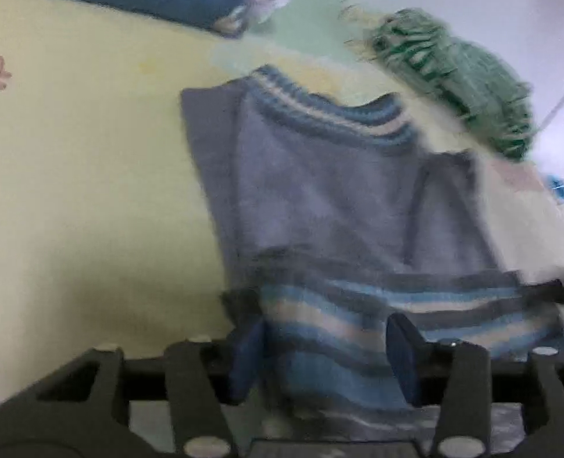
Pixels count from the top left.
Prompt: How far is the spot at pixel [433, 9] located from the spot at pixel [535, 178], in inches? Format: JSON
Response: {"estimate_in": 13.4}

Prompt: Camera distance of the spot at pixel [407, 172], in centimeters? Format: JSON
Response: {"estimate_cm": 33.7}

